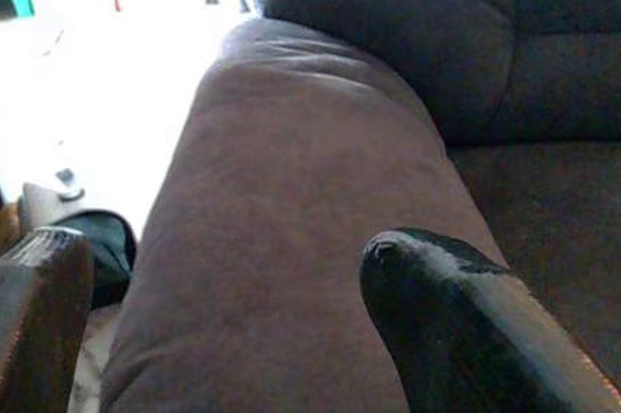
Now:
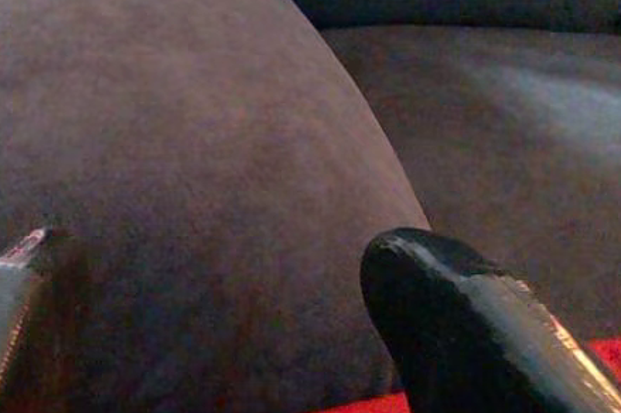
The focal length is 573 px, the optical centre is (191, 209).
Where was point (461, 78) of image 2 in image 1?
[615, 216]
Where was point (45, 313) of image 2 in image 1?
on the gripper
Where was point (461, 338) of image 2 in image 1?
on the gripper
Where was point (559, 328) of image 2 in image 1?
on the gripper
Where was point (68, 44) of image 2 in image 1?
[270, 277]
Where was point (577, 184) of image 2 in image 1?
out of view
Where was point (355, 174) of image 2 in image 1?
hidden
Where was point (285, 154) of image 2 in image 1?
hidden
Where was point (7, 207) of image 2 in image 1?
out of view
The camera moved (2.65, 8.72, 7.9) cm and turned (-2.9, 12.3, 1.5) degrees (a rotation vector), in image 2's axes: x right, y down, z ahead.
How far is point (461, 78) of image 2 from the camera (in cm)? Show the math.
Same point in image 1: (615, 216)
Lens distortion: small
With the camera's turn undone = (615, 216) rotated by (2.9, -12.3, -1.5) degrees = (449, 179)
Shift in y = 179 − 78 = 101 px
Pixels from centre = 179 − 209 = -30 px
Depth = (focal length × move down − pixels from centre × move ahead) ÷ shift = (573 × 8.72 − (-30) × 7.9) ÷ 101 = (4996.56 − (-237)) ÷ 101 = 5233.56 ÷ 101 = 51.8 cm
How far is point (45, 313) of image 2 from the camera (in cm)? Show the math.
Same point in image 1: it moves with the camera, so can't triangulate
Depth ≈ 7.6 cm
